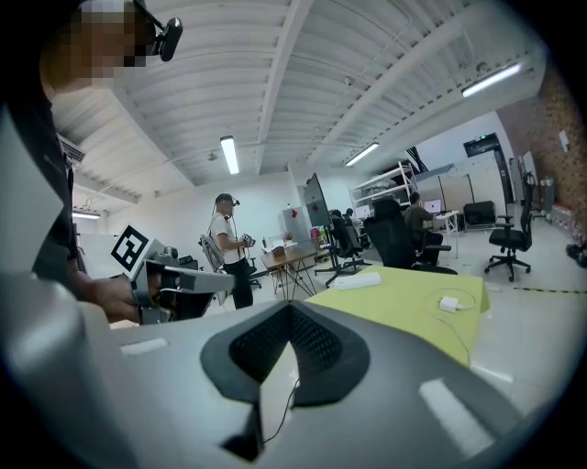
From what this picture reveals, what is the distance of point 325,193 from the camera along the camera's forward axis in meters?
3.968

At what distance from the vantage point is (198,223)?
302.6cm

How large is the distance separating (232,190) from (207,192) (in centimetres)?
64.5

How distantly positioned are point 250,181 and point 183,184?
5.686 feet

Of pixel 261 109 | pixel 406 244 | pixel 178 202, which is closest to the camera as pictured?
pixel 406 244

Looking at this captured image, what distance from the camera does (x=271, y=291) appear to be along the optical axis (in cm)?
247.7

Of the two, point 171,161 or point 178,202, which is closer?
point 171,161

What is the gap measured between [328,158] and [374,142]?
4.913 ft

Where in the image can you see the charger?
(450, 302)

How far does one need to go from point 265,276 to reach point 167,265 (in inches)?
135.16

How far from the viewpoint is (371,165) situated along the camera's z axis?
3.984 metres

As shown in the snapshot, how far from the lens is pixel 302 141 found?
2722mm

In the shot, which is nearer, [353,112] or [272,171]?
[353,112]

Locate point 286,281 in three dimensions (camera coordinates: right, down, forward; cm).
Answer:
(-12.2, 102.5, 277.5)

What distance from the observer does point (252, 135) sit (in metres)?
2.184

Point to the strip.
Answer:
(358,280)

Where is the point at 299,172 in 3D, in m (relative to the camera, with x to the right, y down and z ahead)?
(0.197, -1.701, 3.734)

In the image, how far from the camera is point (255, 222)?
11.238 feet

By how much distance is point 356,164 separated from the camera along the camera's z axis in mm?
4298
